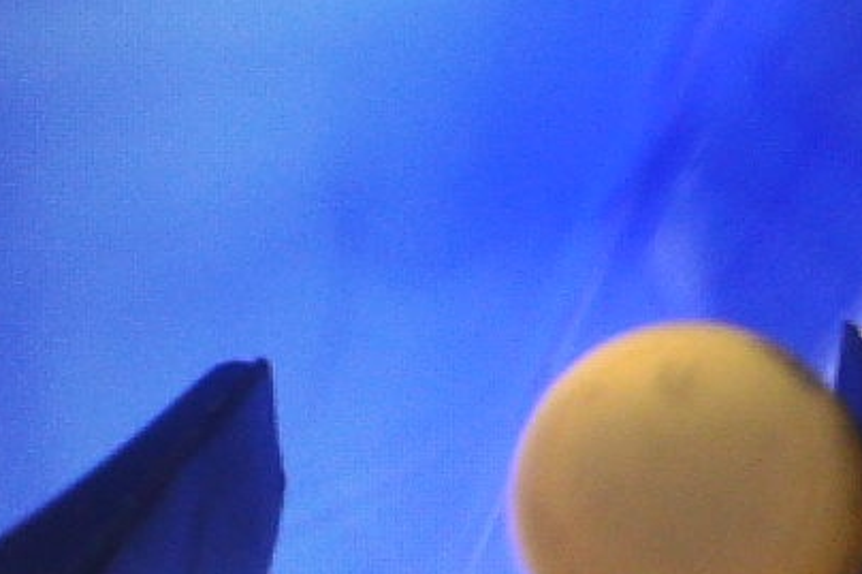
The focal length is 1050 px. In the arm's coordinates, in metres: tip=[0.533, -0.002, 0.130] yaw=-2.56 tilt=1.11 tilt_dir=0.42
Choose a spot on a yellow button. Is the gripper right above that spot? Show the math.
Yellow button: pixel (688, 496)
Where the gripper would land: (560, 430)
Error right in the picture ≈ 0.019 m
Error up in the picture ≈ 0.001 m
Picture right, in the arm's axes = (cos(yaw), sin(yaw)) = (cos(-2.56), sin(-2.56)) = (-0.836, -0.549)
Picture up, in the arm's axes = (-sin(yaw), cos(yaw)) = (0.549, -0.836)
Move = error right × picture right + error up × picture up = 0.019 × (-0.836, -0.549) + 0.001 × (0.549, -0.836) = (-0.015, -0.011) m
New position = tip + move = (0.533, -0.002) + (-0.015, -0.011) = (0.518, -0.013) m
Length of the move = √((-0.015)² + (-0.011)²) = 0.019 m
Lined up (within 0.02 m)? 0.019 < 0.02, so yes
